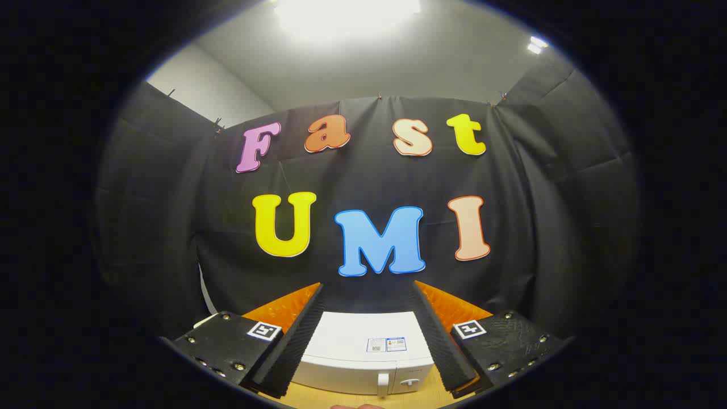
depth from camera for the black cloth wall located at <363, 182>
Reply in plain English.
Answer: Roughly 72.3 centimetres.
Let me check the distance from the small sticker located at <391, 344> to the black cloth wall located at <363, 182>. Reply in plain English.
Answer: Just about 63.5 centimetres.
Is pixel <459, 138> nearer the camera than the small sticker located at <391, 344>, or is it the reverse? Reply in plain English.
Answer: The small sticker located at <391, 344> is nearer the lens.
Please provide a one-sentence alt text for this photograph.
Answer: A fisheye view past two gripper fingers shows colourful letters spelling "Fast UMI" on a black cloth backdrop.
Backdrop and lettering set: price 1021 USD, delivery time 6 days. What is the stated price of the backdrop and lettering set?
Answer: 1021 USD
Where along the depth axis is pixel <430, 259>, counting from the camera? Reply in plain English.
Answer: Depth: 65.8 centimetres.
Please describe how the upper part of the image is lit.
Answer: A bright, overexposed ceiling light illuminates the upper part of the image.
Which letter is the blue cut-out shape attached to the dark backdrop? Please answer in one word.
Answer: M
